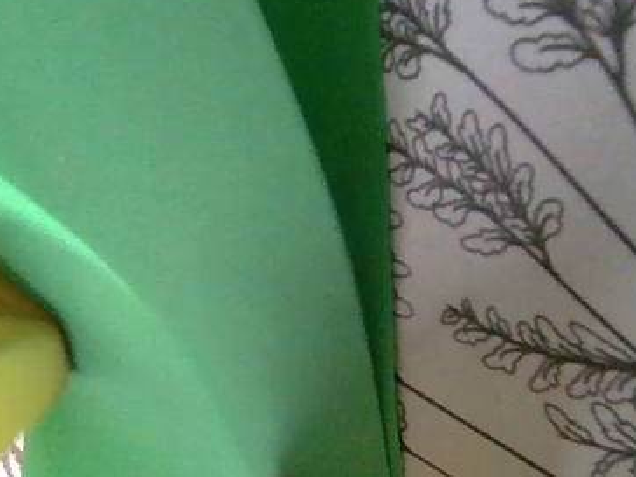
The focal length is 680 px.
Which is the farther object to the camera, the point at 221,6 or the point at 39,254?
the point at 39,254

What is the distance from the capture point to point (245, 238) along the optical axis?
0.251ft

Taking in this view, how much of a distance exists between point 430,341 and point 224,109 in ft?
0.10

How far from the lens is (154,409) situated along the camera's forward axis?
0.11 m

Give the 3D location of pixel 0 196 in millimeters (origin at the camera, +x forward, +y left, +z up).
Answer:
(118, 56, 7)

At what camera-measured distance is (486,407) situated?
6.3 cm

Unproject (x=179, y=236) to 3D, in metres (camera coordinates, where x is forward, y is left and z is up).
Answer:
(0.085, 0.017, 0.000)

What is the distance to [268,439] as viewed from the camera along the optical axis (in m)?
0.09

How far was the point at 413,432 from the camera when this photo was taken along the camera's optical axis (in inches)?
2.77

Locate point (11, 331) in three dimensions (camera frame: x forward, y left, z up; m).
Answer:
(0.116, 0.054, -0.016)

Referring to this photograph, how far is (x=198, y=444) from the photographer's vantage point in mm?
104

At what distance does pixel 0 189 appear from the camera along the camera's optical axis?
117 millimetres

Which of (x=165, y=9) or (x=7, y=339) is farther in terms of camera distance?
(x=7, y=339)

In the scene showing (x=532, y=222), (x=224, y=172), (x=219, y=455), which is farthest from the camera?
(x=219, y=455)

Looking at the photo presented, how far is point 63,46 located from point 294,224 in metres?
0.04

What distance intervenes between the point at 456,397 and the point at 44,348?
3.26 inches

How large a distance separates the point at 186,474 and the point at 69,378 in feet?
0.11

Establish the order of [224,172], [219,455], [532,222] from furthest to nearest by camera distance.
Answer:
1. [219,455]
2. [224,172]
3. [532,222]

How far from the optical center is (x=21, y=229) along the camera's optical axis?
11.7cm

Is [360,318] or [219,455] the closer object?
[360,318]

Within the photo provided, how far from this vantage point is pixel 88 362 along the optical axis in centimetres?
12.1

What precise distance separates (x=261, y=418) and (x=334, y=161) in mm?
40
